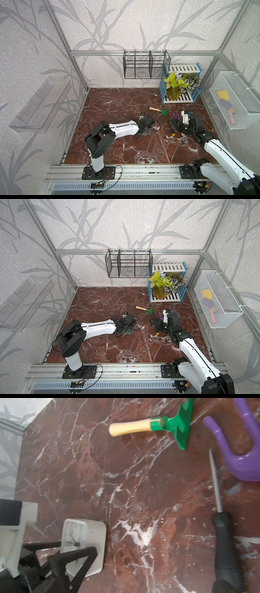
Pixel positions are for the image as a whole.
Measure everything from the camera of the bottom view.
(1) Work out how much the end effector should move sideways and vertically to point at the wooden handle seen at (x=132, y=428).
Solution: left: 0.5 cm, then up: 5.7 cm
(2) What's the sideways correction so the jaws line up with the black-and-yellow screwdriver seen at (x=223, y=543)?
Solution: right: 9.0 cm
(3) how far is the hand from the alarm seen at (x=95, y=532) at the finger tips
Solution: 20.0 cm
